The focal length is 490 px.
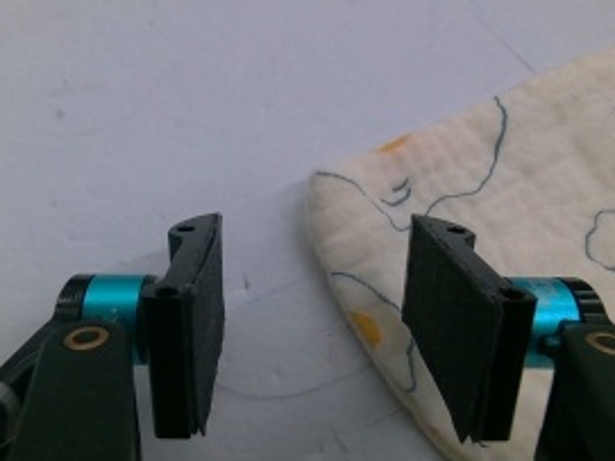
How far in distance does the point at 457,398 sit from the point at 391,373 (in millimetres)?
31

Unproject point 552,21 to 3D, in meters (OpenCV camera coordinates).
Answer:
(0.093, -0.079, 0.194)

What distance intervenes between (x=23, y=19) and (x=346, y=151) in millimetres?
110

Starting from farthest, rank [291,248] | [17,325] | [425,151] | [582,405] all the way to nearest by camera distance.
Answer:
[425,151] > [291,248] > [17,325] > [582,405]

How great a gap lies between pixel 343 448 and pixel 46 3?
0.160m

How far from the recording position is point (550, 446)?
7.2 cm

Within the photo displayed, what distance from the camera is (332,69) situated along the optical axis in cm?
16.0

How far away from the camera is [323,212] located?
13.0 centimetres

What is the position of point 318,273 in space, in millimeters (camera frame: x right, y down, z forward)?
(3, 11, 121)

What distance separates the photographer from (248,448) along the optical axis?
0.322ft

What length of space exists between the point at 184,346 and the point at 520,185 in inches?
4.52

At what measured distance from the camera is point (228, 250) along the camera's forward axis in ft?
0.392

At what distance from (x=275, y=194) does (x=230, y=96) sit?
37 mm

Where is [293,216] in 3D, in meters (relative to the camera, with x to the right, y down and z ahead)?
(-0.004, -0.004, 0.128)

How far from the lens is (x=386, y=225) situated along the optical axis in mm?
131

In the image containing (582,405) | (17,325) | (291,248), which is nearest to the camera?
(582,405)

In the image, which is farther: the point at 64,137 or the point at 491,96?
the point at 491,96

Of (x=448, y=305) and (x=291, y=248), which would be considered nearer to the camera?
(x=448, y=305)

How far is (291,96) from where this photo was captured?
0.151 metres

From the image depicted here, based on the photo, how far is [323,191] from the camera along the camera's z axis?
5.26 inches

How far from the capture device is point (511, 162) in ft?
0.498

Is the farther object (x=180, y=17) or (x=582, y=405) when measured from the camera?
(x=180, y=17)

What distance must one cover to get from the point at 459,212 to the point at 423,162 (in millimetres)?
18
